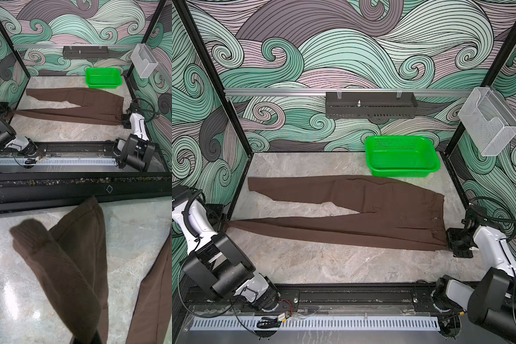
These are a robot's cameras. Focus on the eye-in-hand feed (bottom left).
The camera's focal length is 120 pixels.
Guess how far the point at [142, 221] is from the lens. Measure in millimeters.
Its depth is about 245 mm.

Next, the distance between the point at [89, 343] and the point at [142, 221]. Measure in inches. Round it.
Around 9 in.

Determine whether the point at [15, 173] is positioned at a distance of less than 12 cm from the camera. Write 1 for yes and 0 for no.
0

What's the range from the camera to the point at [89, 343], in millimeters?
Somewhere near 69 mm.

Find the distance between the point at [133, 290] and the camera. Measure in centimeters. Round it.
Close to 32 cm.

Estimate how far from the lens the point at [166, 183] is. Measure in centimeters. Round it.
Depth: 28 cm.

